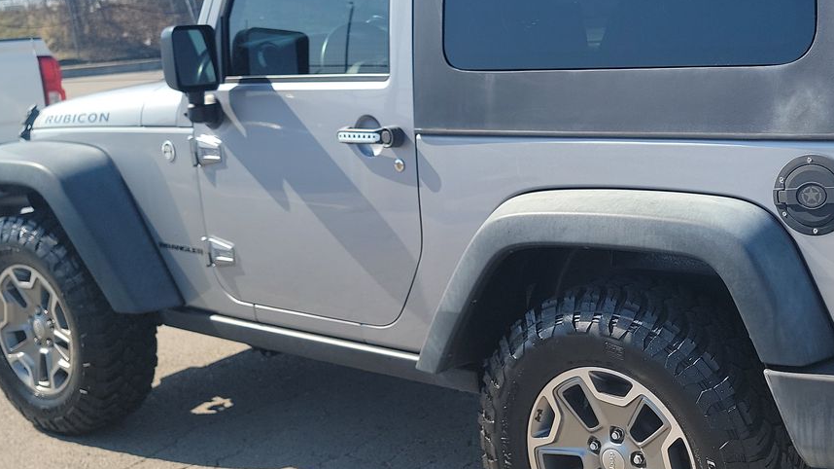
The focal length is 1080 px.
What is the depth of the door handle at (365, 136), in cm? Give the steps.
Endpoints: (337, 135), (400, 136)
True size ~ 16.0 cm
Size in pixels = sqrt((400 - 337)**2 + (136 - 135)**2) = 63 px
Distance from the camera = focal length * true size / size in pixels = 1080 * 16.0 / 63 = 274.3 cm
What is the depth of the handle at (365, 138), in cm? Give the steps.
Endpoints: (337, 134), (400, 138)
True size ~ 16.0 cm
Size in pixels = sqrt((400 - 337)**2 + (138 - 134)**2) = 63 px
Distance from the camera = focal length * true size / size in pixels = 1080 * 16.0 / 63 = 274.3 cm
